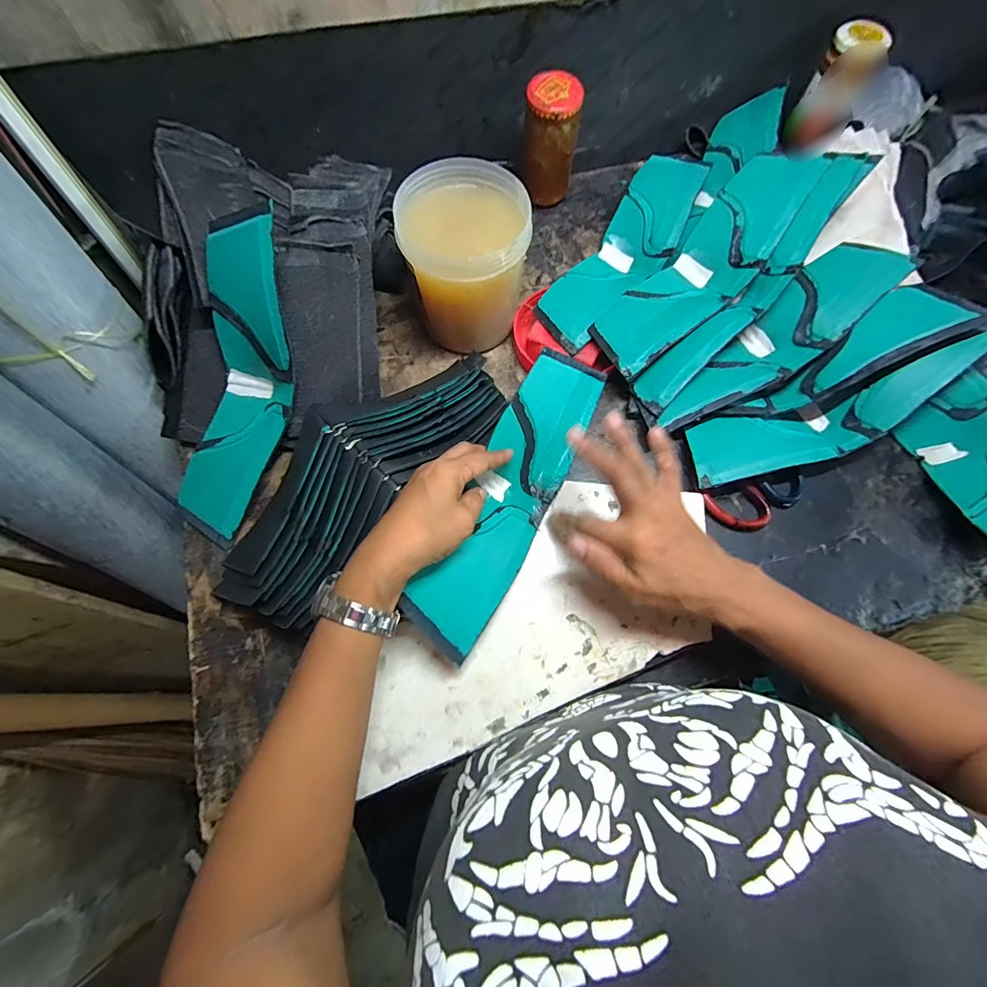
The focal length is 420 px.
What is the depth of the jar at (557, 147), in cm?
48.8
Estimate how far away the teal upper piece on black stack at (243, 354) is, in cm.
39.8
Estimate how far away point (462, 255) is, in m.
0.369
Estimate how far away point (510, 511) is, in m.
0.343
